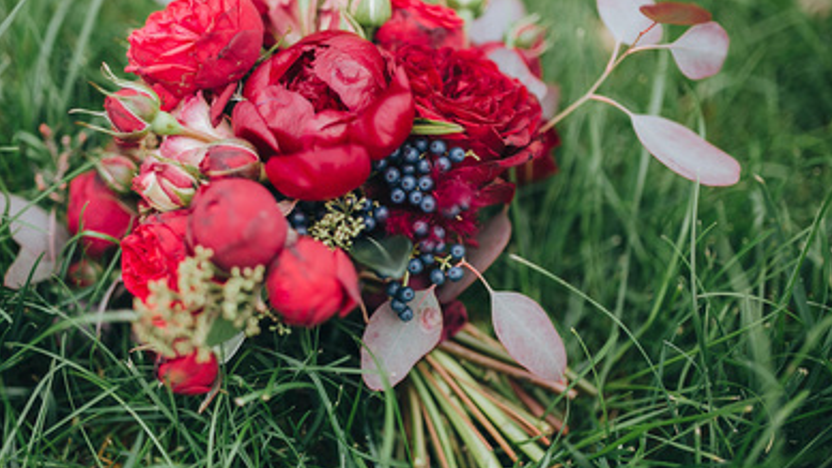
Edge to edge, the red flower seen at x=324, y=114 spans 7.8 cm.
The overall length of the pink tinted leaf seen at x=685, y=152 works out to 7.0 cm.
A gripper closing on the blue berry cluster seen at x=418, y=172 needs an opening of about 4.3 cm.
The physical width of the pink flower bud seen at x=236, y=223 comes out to 4.6 cm.
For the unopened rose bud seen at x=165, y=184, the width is 2.5 cm.
